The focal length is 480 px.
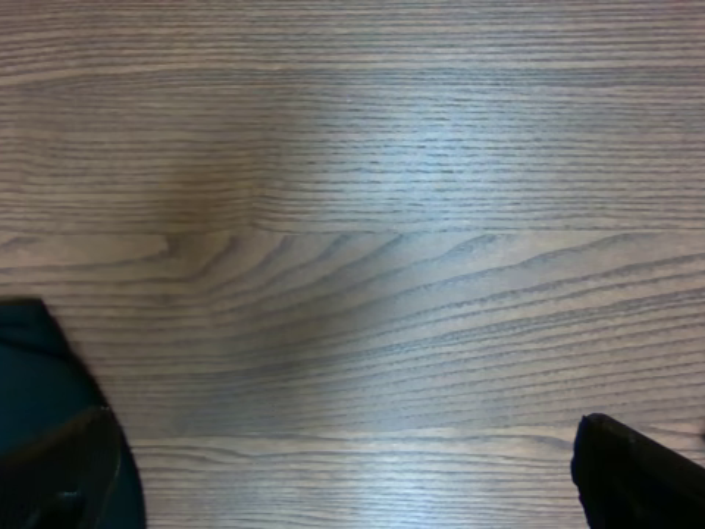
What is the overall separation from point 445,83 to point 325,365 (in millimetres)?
174

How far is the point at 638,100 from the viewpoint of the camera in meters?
0.266

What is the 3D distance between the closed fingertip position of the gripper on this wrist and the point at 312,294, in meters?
0.183

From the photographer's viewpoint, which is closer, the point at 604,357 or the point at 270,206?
the point at 270,206

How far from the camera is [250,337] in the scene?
27.8 cm

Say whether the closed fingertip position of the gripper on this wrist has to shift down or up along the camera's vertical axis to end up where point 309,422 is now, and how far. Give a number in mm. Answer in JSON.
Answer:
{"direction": "down", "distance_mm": 61}

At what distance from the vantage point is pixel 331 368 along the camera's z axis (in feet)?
0.928

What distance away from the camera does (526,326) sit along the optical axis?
0.283m

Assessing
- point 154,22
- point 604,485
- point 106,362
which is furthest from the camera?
point 106,362

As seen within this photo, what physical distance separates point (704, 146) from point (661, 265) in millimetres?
71

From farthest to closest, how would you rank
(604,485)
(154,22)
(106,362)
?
(106,362)
(154,22)
(604,485)

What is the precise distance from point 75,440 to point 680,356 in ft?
1.067

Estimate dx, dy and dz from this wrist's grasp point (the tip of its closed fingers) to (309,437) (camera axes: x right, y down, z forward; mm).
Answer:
(-25, 71, 194)

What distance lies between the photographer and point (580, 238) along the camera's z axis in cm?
27.7

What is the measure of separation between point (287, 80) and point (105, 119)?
0.102 metres

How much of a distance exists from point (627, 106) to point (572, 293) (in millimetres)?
109

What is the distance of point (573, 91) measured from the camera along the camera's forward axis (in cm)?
26.4

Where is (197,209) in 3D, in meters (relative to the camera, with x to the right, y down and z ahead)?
(-0.087, -0.031, 0.266)

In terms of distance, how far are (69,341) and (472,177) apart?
25.0cm

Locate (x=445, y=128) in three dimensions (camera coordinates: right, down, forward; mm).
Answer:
(52, -75, 265)

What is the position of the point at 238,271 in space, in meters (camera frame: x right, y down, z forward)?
(-0.065, 0.004, 0.272)

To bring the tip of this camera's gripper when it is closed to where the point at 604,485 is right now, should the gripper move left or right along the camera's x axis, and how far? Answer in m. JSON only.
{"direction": "right", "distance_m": 0.047}

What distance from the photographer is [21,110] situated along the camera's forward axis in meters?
0.255

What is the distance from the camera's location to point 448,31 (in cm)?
25.7

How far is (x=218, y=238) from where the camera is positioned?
0.269m

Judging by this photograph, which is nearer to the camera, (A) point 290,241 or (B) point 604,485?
(B) point 604,485
